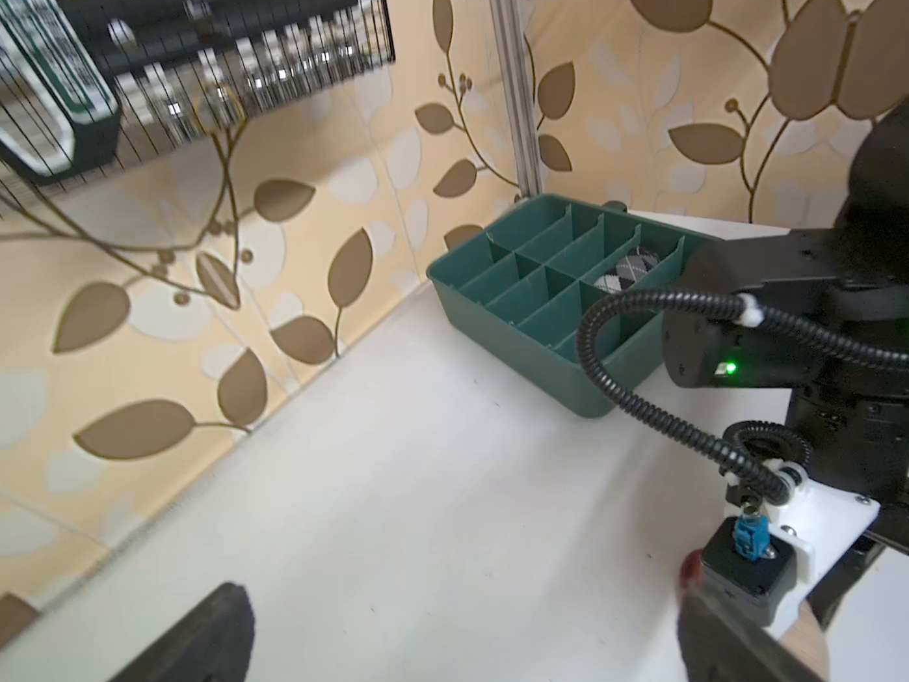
Question: the depth at the blue connector located at <751, 541>? In centimeters, please.
Answer: 20.0 cm

Question: how far is the blue connector located at <751, 541> off the gripper centerline, left or right? In centimeters, please.
Answer: 13.3 cm to the right

